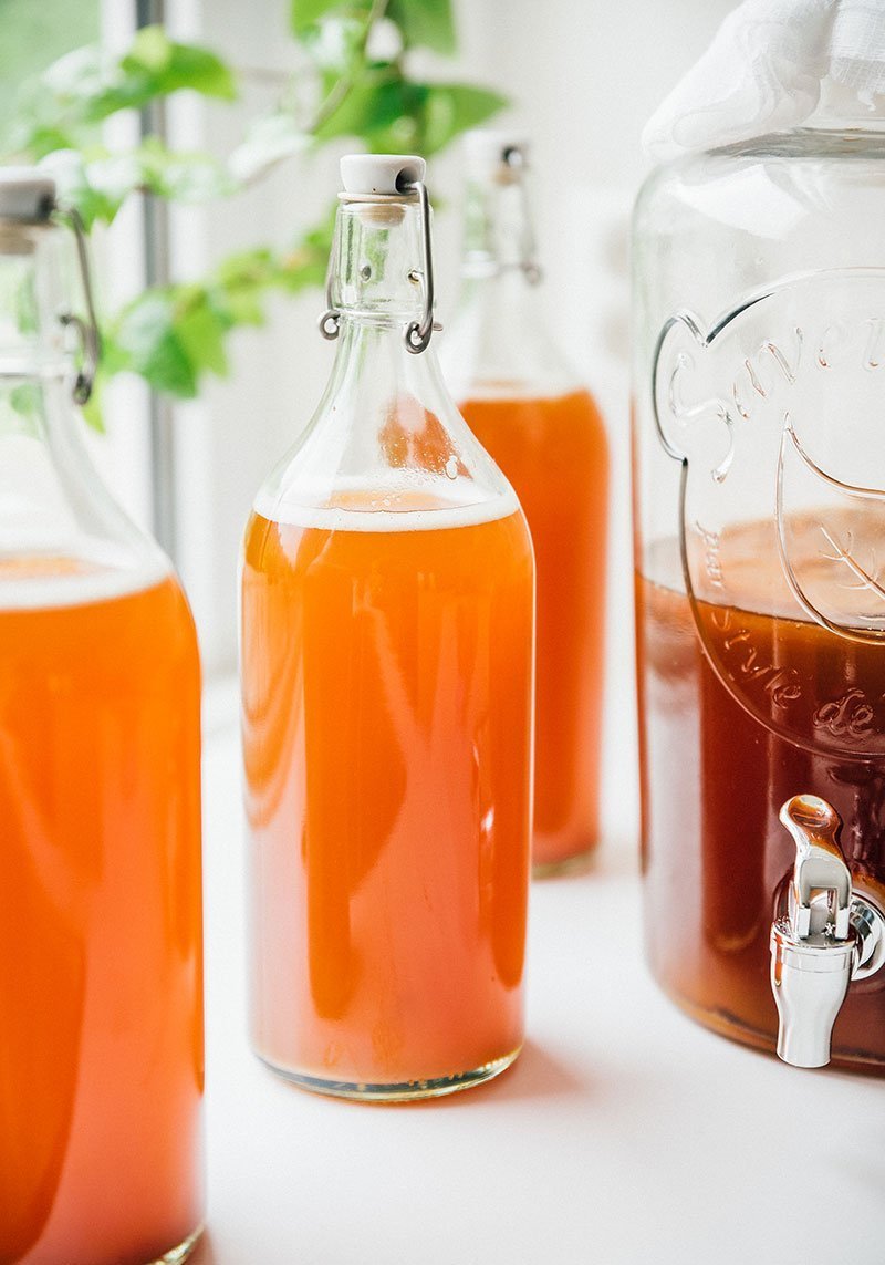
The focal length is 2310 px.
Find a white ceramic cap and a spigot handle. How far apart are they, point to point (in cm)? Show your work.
White ceramic cap: at (381, 173), depth: about 75.9 cm
Spigot handle: at (812, 936), depth: about 78.2 cm
Difference in the image plane: about 29.2 cm
Depth difference = 78.2 - 75.9 = 2.3 cm
Total distance = sqrt(difference in the image plane^2 + depth difference^2) = sqrt(29.2^2 + 2.3^2) = 29.3 cm
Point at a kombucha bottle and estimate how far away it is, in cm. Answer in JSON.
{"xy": [387, 700], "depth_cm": 78.7}
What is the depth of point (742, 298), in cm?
83.1
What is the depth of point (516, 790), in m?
0.825
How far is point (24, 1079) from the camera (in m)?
0.698
